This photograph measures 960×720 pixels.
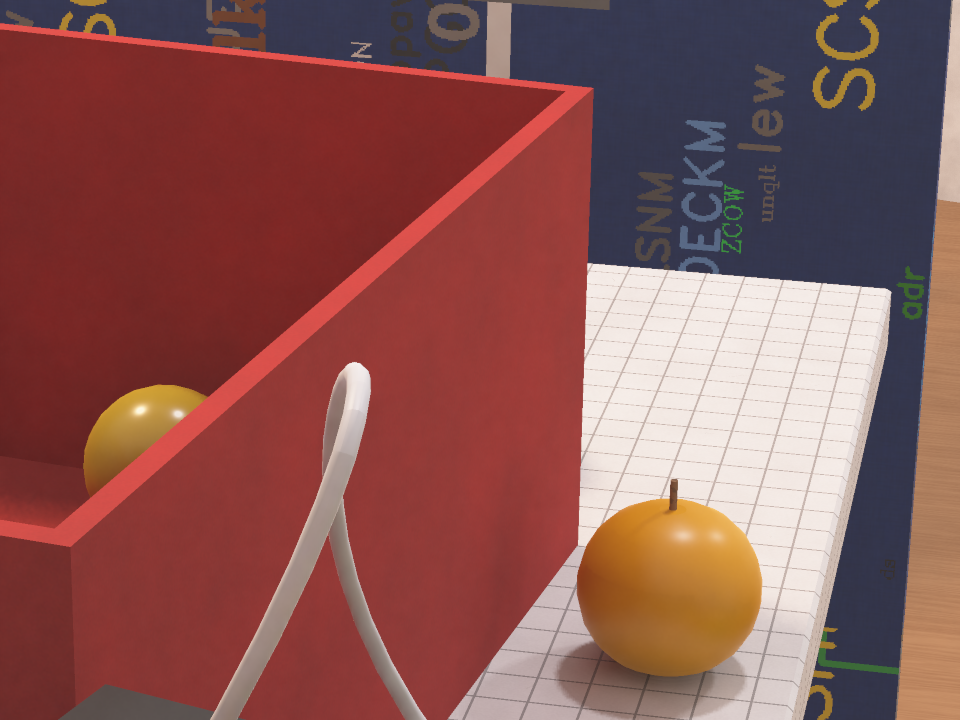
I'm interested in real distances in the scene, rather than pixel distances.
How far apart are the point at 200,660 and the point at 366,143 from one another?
33.5 cm

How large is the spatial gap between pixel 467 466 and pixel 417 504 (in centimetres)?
4.7

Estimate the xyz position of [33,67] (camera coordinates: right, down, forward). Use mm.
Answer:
(-160, -105, 1059)

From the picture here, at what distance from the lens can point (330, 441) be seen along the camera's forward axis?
2.094 ft

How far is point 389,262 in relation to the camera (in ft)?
2.71

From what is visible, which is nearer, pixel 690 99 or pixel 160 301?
pixel 160 301

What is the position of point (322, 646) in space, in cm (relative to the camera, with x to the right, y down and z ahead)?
(-4.3, 7.9, 81.2)

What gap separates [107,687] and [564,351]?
0.40 metres

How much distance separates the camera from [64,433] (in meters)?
1.11

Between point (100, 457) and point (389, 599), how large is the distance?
0.20 metres

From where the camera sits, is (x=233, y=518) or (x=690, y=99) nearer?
(x=233, y=518)

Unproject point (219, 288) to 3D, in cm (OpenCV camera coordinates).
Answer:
(-9.4, -2.6, 106.5)

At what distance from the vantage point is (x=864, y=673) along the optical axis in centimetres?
158.3

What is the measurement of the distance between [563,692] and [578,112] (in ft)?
0.63

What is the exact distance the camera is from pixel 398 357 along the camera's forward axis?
2.761ft

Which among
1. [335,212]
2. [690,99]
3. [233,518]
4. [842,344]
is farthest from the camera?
[690,99]

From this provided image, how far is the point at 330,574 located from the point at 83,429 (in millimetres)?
314

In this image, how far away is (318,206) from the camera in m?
1.04

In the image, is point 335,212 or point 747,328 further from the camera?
point 747,328

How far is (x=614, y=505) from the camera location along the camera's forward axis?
109.5 centimetres

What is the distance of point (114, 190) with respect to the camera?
1065mm

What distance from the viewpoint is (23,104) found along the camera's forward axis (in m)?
1.06

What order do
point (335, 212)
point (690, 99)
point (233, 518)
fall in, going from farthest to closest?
point (690, 99), point (335, 212), point (233, 518)
